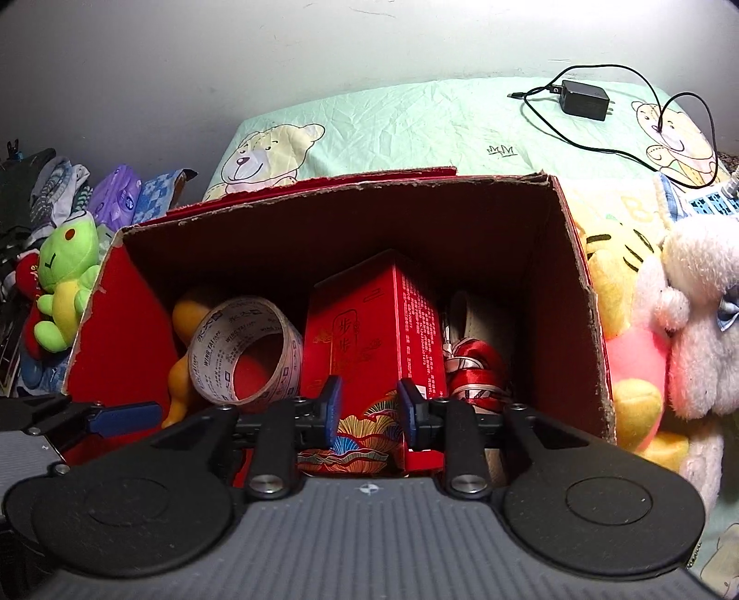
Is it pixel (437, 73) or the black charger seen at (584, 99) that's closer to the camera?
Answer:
black charger seen at (584, 99)
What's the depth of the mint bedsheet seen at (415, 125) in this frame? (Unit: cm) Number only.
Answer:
38.7
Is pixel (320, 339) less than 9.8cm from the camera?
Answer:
No.
